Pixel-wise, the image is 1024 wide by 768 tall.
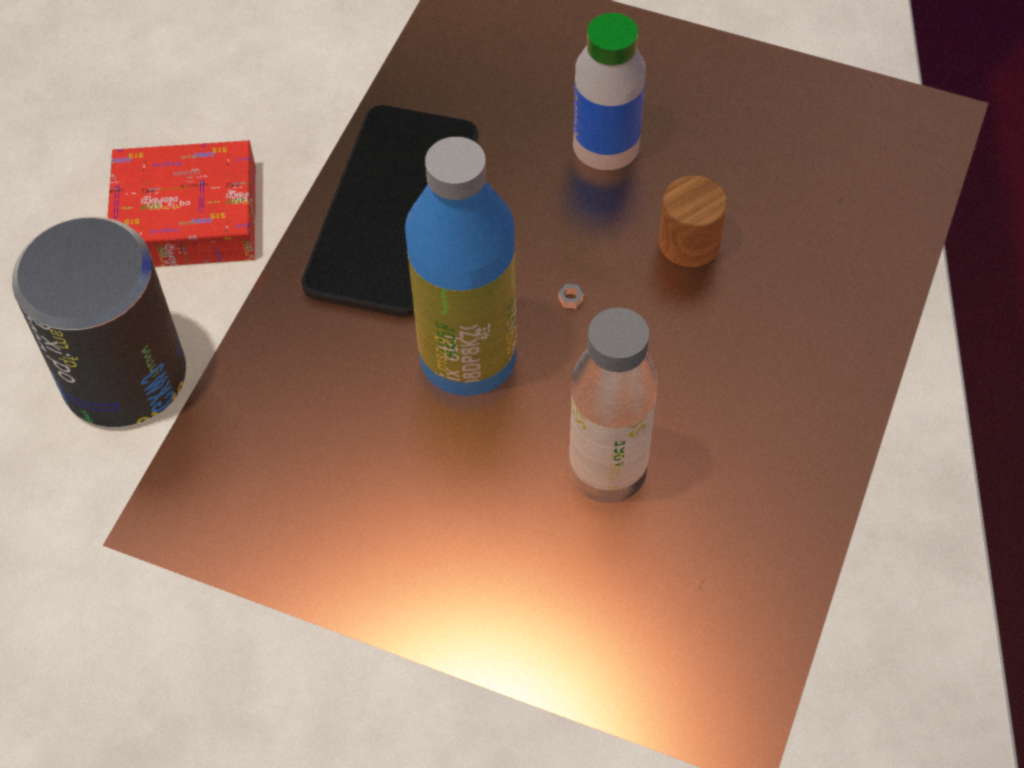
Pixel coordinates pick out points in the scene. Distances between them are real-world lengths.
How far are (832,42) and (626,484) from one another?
1.239ft

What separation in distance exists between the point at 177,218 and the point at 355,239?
0.11m

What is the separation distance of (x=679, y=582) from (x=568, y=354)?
6.24 inches

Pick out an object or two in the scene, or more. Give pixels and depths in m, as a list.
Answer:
- box (187, 200): 0.987 m
- bottle (462, 272): 0.838 m

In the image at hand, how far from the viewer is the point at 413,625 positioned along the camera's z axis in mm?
867

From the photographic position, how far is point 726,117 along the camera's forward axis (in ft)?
3.45

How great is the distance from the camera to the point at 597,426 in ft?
2.74

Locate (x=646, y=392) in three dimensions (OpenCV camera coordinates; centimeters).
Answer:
(6.8, 0.4, 82.1)

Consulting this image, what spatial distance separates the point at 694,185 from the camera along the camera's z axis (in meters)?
0.97

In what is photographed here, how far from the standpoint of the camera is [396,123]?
1042mm

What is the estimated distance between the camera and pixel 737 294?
3.207 feet

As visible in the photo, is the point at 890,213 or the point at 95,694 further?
the point at 890,213

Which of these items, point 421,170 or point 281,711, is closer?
point 281,711

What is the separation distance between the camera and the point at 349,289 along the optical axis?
3.192ft

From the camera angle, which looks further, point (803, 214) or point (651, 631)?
point (803, 214)

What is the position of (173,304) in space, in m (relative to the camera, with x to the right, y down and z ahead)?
(-0.205, -0.048, 0.979)

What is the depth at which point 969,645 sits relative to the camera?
85.7 cm

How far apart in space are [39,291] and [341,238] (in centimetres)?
20.7
